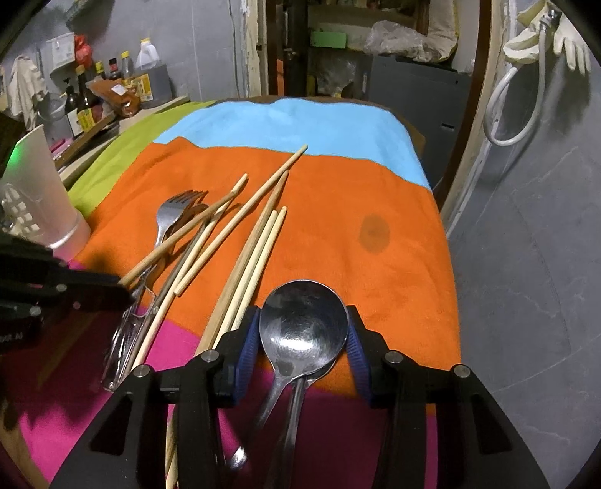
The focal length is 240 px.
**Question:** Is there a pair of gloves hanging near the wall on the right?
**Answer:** Yes, there is.

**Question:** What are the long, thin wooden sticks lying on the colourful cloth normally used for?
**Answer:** They look like chopsticks, which are used for picking up and eating food.

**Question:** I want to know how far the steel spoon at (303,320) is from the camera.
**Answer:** It's 10.4 centimetres away.

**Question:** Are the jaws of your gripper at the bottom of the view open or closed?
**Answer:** Partly open, around the spoons.

